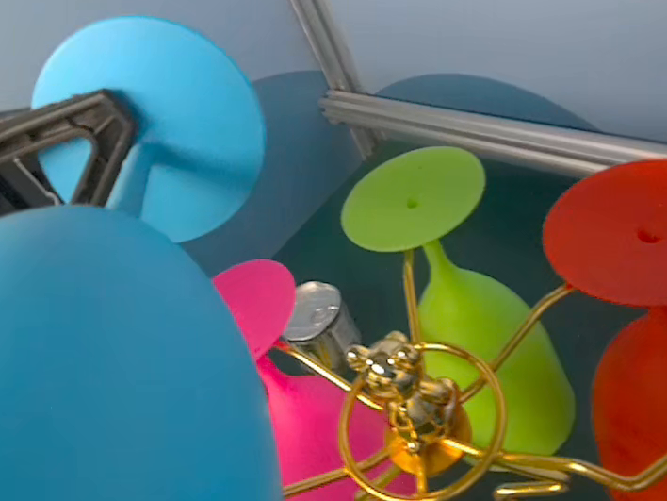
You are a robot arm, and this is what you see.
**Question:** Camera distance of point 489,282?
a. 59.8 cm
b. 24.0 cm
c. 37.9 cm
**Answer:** c. 37.9 cm

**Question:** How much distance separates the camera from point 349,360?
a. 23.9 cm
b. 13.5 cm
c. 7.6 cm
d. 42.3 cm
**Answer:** a. 23.9 cm

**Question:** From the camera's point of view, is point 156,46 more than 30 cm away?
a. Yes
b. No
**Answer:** b. No

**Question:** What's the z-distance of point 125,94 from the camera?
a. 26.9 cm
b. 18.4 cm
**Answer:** b. 18.4 cm

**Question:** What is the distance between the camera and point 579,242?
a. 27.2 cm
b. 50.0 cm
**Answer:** a. 27.2 cm

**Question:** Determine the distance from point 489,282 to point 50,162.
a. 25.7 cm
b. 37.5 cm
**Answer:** a. 25.7 cm

